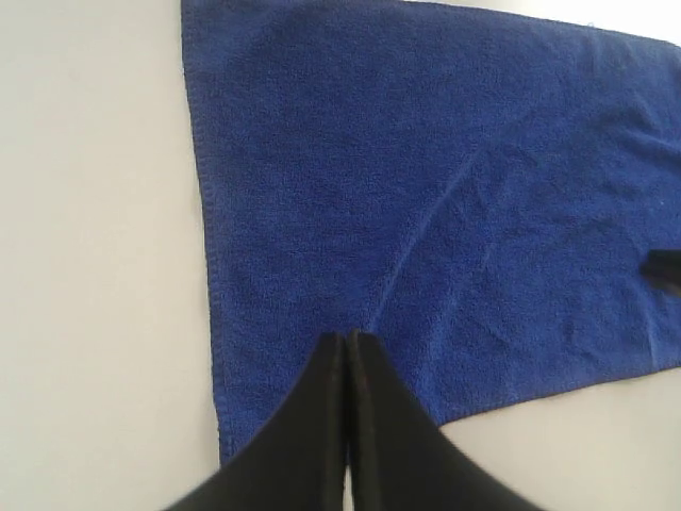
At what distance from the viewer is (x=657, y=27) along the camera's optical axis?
496mm

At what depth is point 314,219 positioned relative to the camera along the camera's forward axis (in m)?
0.29

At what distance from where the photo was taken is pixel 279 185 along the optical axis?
0.29 metres

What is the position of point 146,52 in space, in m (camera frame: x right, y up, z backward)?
(-0.105, 0.098, -0.289)

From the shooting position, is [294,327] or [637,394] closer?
[294,327]

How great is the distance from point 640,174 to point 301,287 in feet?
0.97

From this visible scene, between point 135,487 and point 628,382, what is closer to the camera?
point 135,487

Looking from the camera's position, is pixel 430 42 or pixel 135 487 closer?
pixel 135 487

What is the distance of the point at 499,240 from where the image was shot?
0.34 metres

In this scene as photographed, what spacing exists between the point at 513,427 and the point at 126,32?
0.32 metres

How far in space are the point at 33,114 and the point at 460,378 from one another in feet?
0.87

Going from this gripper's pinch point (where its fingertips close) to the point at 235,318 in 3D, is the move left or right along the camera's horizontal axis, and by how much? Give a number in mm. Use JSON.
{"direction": "left", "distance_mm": 53}

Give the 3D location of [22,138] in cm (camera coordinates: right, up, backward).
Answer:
(-15.0, 4.4, -25.2)

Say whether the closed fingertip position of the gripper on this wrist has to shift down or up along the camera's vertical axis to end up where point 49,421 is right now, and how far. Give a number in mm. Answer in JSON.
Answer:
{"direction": "down", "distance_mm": 48}

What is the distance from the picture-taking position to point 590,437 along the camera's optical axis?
0.34 meters

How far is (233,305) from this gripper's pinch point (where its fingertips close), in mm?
155

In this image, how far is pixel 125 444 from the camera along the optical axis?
0.23 metres

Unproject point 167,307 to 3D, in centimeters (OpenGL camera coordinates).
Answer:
(-8.3, -3.7, -25.6)

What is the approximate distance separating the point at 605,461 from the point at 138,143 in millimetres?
339

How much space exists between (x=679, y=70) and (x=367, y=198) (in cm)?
34.1

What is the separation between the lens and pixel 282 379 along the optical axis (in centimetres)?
26.3

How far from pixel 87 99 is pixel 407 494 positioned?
26.7 centimetres

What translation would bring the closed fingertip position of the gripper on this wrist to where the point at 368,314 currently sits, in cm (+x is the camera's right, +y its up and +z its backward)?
(1.5, -1.4, -17.2)

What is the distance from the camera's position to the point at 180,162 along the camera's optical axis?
11.01 inches

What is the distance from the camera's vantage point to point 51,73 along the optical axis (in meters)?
0.27
